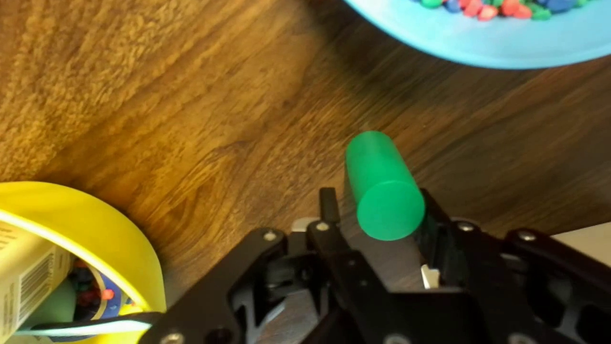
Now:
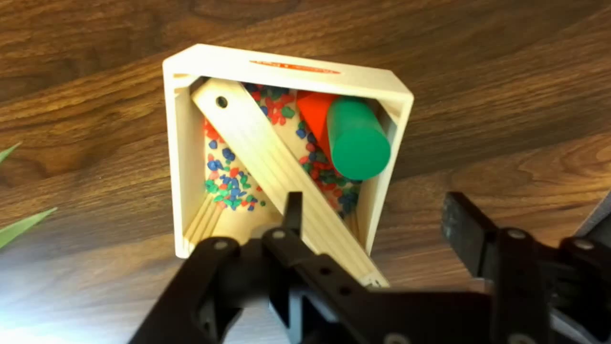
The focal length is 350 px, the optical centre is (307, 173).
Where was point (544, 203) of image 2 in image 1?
out of view
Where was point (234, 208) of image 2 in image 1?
out of view
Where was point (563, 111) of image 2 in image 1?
out of view
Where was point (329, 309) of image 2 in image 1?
on the gripper
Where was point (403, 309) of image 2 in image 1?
on the gripper
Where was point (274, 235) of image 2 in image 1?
on the gripper
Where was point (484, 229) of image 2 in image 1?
on the gripper
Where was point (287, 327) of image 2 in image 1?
on the gripper
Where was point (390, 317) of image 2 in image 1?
on the gripper
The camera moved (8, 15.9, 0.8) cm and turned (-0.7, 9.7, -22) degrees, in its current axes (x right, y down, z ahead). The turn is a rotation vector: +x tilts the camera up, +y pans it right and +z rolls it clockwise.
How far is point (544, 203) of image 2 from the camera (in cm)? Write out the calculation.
In image 1: out of view, so can't triangulate
Depth by eye ≈ 28.4 cm
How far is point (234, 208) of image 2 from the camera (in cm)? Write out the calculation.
In image 1: out of view, so can't triangulate
Depth by eye ≈ 28.3 cm
